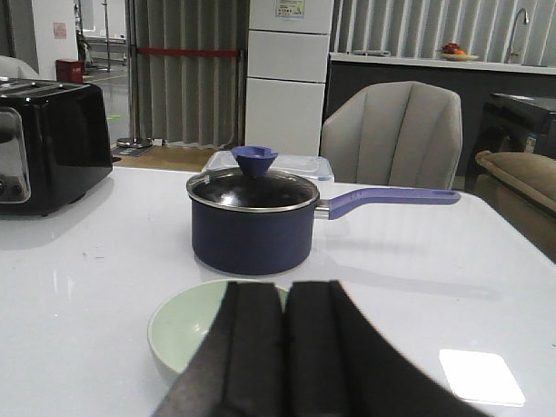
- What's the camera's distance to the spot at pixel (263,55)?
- I'd say 315.8 cm.
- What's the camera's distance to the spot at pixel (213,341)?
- I'd say 9.0 cm.
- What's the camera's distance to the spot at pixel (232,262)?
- I'd say 54.0 cm.
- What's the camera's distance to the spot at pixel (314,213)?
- I'd say 59.3 cm.
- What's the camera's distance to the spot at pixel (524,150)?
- I'd say 175.0 cm.
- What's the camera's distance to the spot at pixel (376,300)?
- I'd say 51.9 cm.
